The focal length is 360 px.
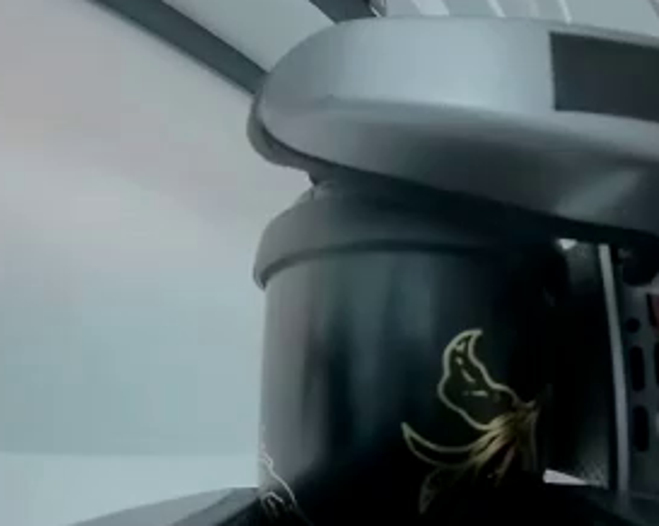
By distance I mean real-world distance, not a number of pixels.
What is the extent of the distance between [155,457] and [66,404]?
246mm

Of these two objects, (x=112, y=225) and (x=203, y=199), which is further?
(x=203, y=199)

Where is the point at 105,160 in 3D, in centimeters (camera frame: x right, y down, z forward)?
(-54.4, -25.3, 83.8)

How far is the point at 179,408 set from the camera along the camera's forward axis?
0.869 m

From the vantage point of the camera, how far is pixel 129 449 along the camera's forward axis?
75.8cm

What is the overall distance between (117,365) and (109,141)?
1.751 feet

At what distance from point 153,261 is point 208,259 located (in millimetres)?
156

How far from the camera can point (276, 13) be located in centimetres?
96.1

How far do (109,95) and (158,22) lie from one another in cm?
27.4

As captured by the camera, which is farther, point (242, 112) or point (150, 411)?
point (242, 112)

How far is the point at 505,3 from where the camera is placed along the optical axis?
0.960 metres

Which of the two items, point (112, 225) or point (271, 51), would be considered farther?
point (271, 51)

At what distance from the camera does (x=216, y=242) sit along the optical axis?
103.2cm

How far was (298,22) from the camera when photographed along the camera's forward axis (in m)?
0.988

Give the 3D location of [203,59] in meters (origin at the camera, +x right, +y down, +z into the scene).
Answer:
(-0.393, -0.622, 1.060)

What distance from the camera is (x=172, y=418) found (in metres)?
0.850

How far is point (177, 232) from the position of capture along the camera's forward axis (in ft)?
3.128
